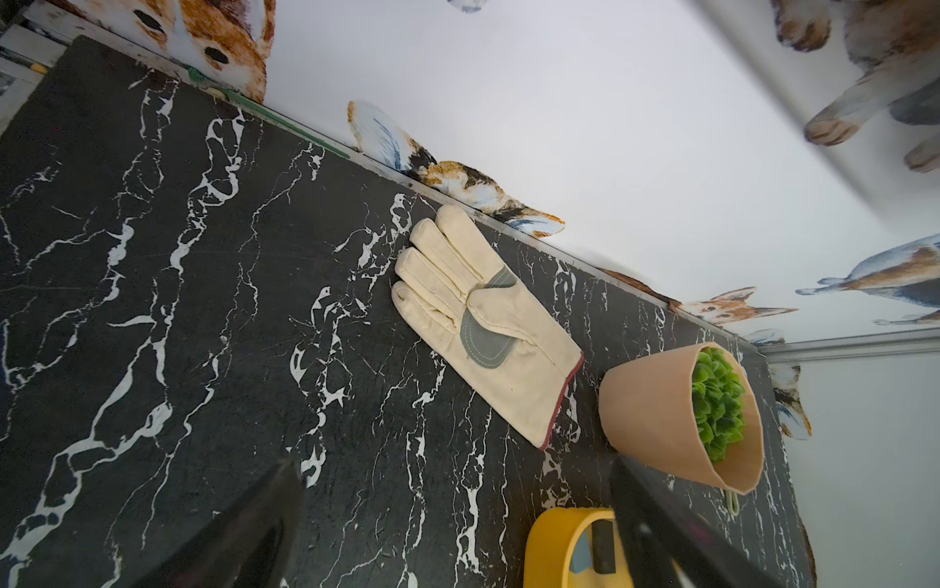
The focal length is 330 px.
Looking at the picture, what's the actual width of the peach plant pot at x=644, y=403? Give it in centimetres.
Approx. 16.4 cm.
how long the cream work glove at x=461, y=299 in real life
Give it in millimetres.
Approx. 243 mm.
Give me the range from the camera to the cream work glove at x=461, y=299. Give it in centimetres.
Approx. 34.5 cm.
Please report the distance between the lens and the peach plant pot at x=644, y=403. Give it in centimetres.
Approx. 35.3 cm.
